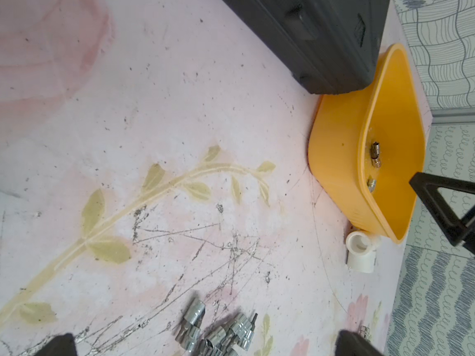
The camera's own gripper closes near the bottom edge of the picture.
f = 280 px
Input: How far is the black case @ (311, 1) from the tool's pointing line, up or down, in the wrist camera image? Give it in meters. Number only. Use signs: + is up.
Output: 0.112
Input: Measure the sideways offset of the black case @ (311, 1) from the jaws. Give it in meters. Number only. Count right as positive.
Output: 0.071
